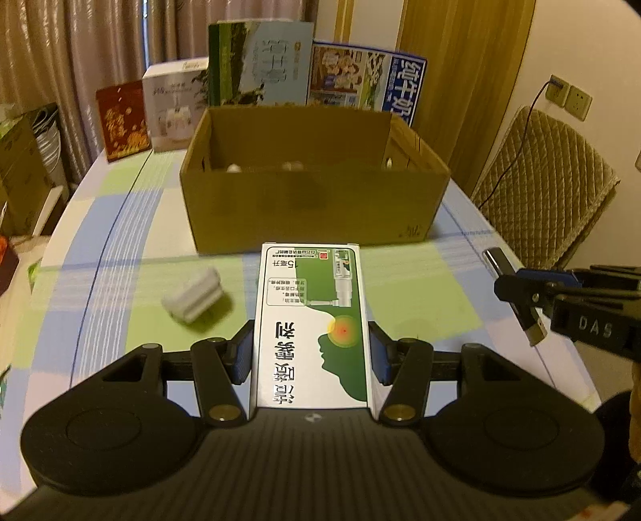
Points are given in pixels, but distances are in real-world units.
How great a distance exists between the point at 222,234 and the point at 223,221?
0.075 feet

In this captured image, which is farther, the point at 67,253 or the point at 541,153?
the point at 541,153

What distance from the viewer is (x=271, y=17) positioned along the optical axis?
3.673 ft

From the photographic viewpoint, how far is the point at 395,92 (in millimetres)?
625

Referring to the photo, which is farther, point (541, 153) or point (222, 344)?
point (541, 153)

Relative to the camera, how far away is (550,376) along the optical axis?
28.9 centimetres

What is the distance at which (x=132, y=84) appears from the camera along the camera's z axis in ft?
1.48

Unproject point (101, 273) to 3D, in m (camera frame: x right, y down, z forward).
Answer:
(-0.298, 0.028, 0.346)

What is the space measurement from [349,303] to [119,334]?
29.6 centimetres

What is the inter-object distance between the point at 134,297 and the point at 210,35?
47.1cm

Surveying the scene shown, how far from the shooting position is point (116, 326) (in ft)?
0.98

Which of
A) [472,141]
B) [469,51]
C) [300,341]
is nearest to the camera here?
[300,341]

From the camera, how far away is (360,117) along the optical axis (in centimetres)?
49.2

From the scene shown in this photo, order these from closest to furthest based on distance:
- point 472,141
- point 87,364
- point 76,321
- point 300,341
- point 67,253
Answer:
point 300,341
point 87,364
point 76,321
point 67,253
point 472,141

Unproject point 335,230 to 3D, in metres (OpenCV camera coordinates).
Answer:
(0.031, -0.031, 0.398)

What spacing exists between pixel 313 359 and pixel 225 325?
222 millimetres

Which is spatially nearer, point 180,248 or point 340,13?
point 180,248

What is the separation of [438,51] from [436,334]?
759mm

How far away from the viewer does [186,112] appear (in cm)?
52.6

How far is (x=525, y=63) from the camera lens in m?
0.67

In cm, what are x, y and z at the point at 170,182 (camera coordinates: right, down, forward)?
(-26.6, -13.2, 50.1)

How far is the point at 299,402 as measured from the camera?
4.56 inches

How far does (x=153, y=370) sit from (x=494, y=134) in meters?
1.21
